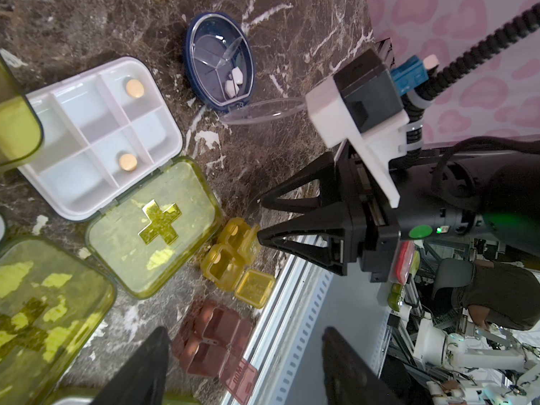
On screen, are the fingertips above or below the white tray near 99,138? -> below
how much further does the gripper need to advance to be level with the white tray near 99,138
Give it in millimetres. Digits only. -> 85
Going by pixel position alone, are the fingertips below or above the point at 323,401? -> above
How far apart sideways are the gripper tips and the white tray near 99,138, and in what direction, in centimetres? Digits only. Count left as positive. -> 8.8
